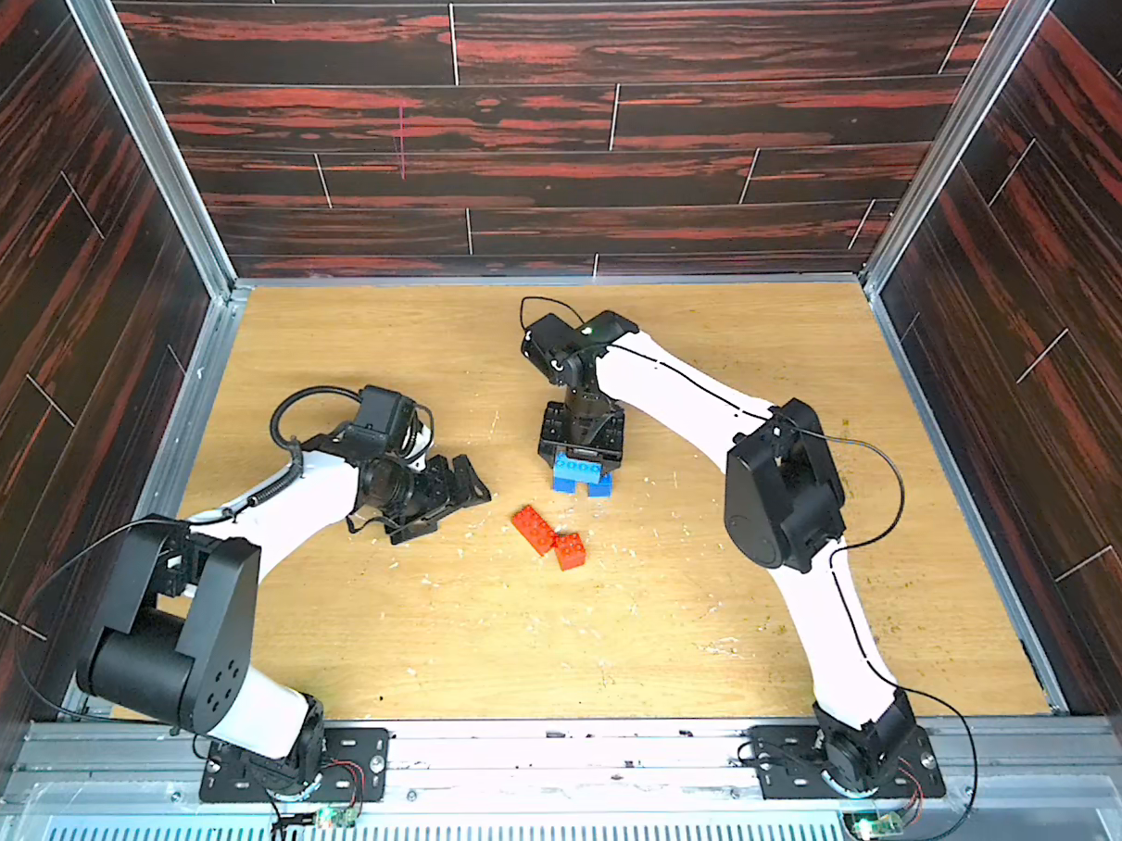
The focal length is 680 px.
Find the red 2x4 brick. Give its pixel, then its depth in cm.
(537, 533), 91.0 cm
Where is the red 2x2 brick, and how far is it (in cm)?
(572, 551), 87.4 cm
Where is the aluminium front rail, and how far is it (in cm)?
(649, 779), 74.8 cm
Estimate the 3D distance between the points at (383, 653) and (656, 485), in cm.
42.7
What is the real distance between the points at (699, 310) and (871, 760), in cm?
70.8
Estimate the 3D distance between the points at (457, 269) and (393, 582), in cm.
57.6
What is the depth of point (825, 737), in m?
0.677
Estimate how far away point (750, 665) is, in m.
0.824
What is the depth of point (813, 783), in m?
0.739
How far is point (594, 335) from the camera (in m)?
0.715
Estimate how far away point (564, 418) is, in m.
0.836
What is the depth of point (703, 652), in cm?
83.6
